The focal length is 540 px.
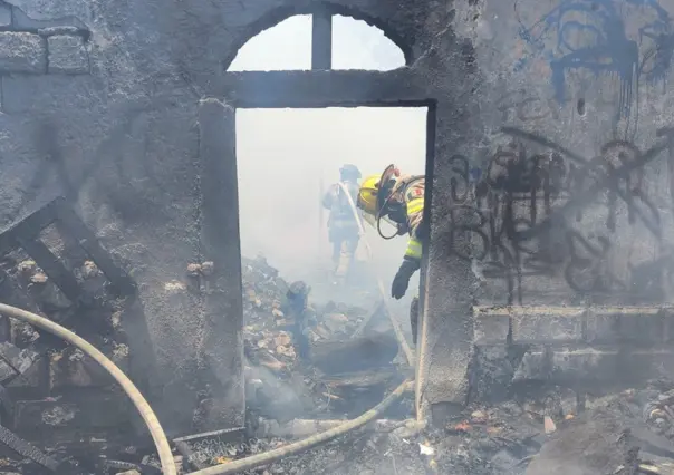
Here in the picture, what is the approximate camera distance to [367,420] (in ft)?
16.1

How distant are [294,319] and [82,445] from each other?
4806mm

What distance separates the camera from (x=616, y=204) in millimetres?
4516

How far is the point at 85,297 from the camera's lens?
429 centimetres

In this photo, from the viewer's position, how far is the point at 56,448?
4398mm

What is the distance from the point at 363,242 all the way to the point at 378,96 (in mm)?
11844

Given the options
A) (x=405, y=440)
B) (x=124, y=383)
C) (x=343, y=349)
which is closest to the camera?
(x=124, y=383)

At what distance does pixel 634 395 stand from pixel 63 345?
191 inches

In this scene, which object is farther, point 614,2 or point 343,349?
point 343,349

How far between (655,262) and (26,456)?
5297 millimetres

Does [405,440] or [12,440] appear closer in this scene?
[12,440]

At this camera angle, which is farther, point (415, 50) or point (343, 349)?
point (343, 349)

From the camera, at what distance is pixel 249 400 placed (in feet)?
18.0

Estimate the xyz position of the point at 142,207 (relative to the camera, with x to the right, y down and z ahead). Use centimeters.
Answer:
(-155, -24, 428)

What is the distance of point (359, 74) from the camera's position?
4.17 meters

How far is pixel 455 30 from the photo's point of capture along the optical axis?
165 inches

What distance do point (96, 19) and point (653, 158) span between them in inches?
179

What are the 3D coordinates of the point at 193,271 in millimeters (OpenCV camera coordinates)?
(-1164, 276, 4363)

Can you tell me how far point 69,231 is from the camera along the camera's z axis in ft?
13.8

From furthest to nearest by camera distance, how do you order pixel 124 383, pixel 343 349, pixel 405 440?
1. pixel 343 349
2. pixel 405 440
3. pixel 124 383

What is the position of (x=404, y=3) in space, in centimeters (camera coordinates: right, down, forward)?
(52, -179, 411)

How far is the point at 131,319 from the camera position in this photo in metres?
4.39

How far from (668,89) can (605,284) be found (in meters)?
1.68
